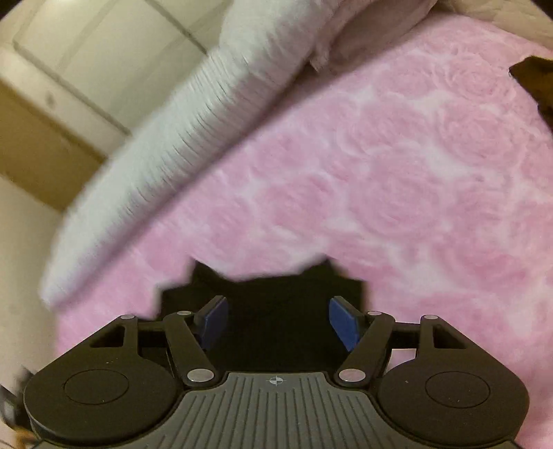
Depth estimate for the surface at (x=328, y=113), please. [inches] 16.4 in.
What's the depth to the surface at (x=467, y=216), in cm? 22.3 cm.
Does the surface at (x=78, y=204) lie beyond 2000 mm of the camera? No.
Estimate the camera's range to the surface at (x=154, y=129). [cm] 66.1 cm.
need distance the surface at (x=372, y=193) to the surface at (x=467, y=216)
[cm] 12.3 cm.
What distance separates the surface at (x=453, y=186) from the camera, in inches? 9.6 in.
